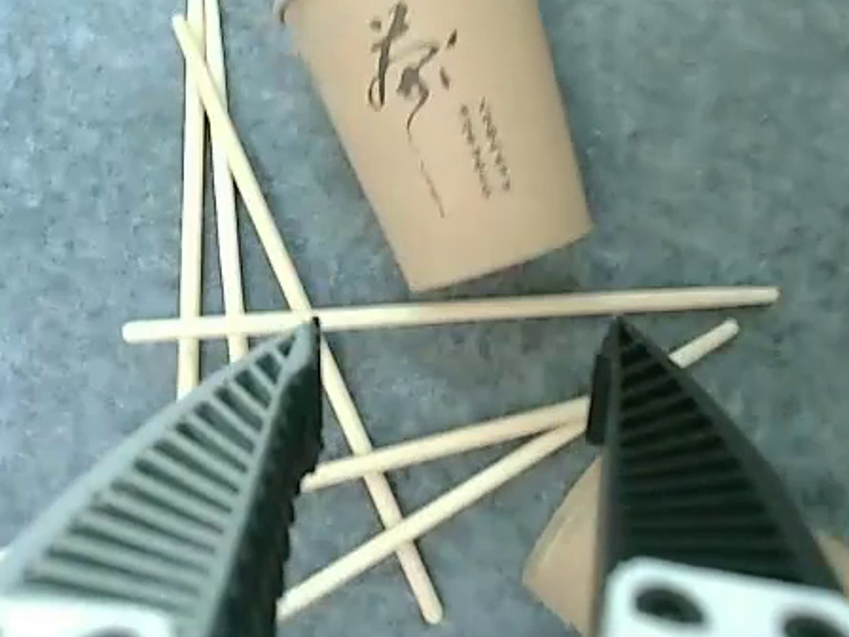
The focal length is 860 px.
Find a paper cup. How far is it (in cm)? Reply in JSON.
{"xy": [415, 31], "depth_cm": 18.1}
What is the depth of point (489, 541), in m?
0.23
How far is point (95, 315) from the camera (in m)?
0.22
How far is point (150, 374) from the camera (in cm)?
22.3
